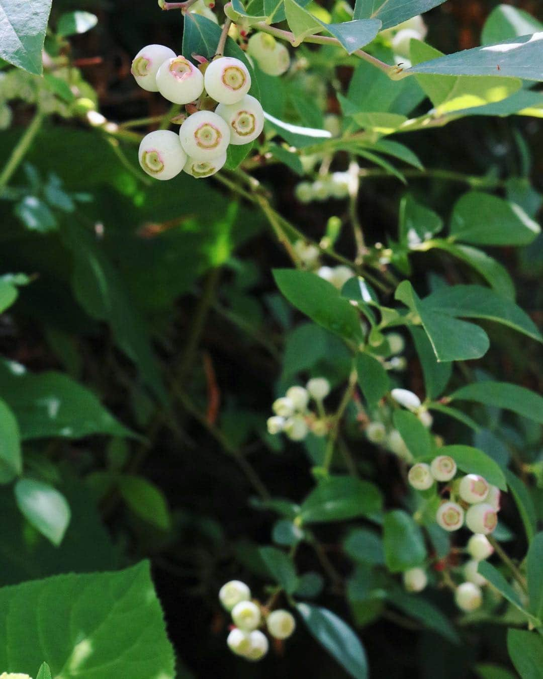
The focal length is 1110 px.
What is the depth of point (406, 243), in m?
0.384
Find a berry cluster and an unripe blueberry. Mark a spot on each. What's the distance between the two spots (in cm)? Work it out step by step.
Berry cluster: pixel (202, 122), depth ≈ 25.7 cm
Unripe blueberry: pixel (204, 136), depth ≈ 25.7 cm
Difference across the image ≈ 0.3 cm
Depth difference = 25.7 - 25.7 = 0.0 cm
Straight-line distance = √(difference across the image² + depth difference²) = √(0.3² + 0.0²) = 0.3 cm
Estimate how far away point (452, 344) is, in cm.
29.1
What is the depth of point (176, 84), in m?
0.258
